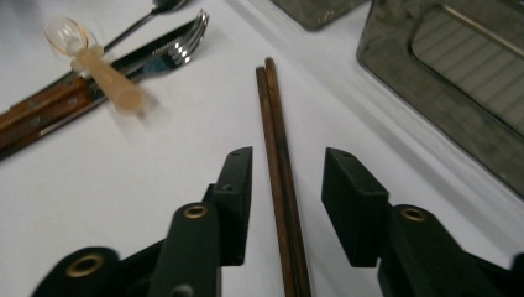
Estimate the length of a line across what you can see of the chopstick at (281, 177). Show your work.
Physical span: about 1.2 cm
Endpoints: (271, 179), (292, 176)
Apparent span = sqrt((292 - 271)^2 + (179 - 176)^2) = 21 px
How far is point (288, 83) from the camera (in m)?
0.188
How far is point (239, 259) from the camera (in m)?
0.075
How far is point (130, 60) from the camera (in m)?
0.207
